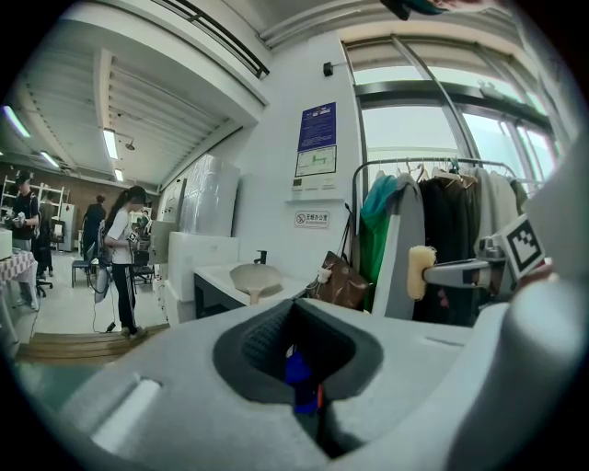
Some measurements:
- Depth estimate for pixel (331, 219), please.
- In camera coordinates, pixel (331, 219) has a depth of 851mm.
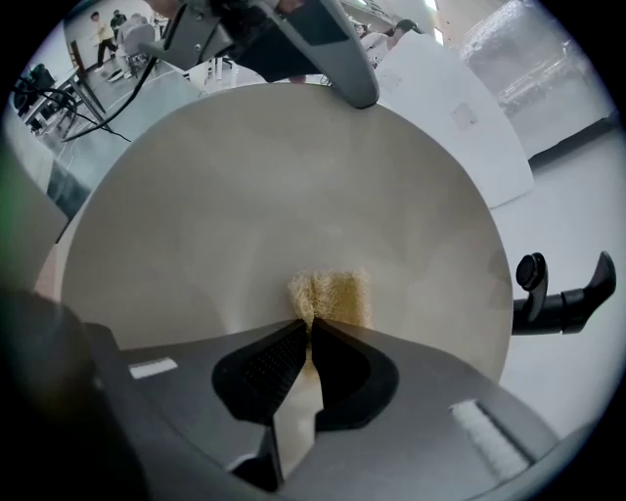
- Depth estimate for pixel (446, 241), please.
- In camera coordinates, pixel (446, 241) has a depth of 107mm.
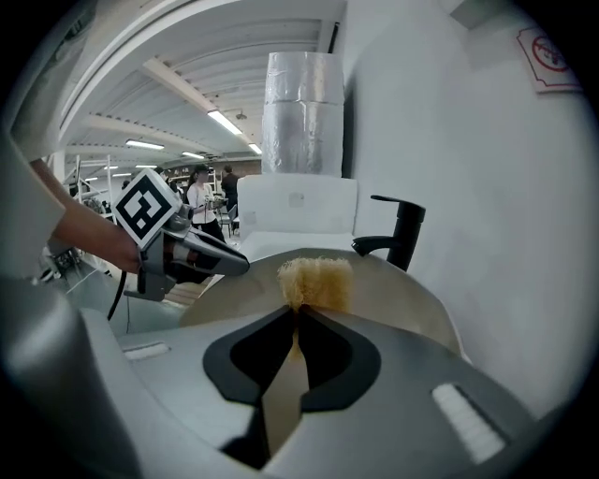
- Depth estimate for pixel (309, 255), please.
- In camera coordinates, pixel (309, 255) has a depth of 240mm.
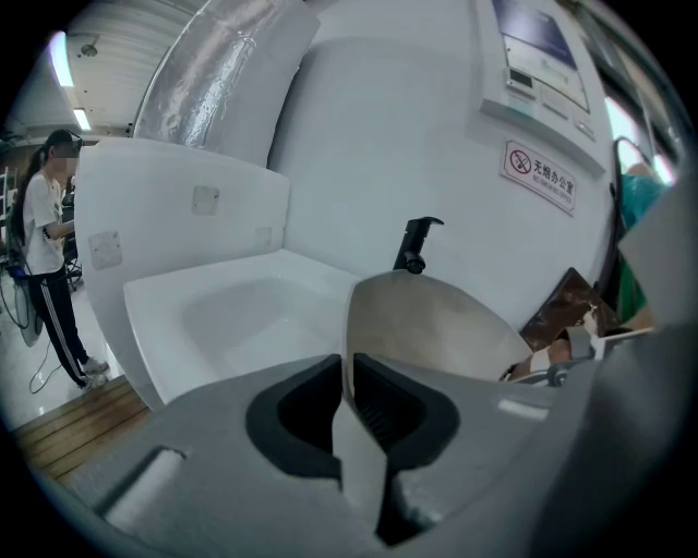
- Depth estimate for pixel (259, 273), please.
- In camera coordinates, pixel (259, 273) has a depth of 323mm.
